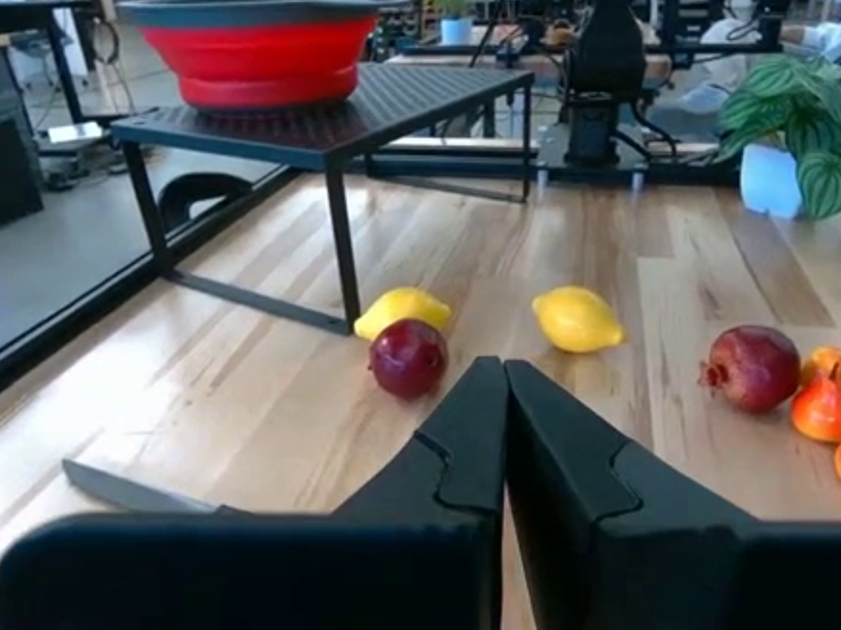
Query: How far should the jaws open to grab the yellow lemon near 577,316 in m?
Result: 0.047
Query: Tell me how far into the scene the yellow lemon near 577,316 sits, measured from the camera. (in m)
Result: 0.409
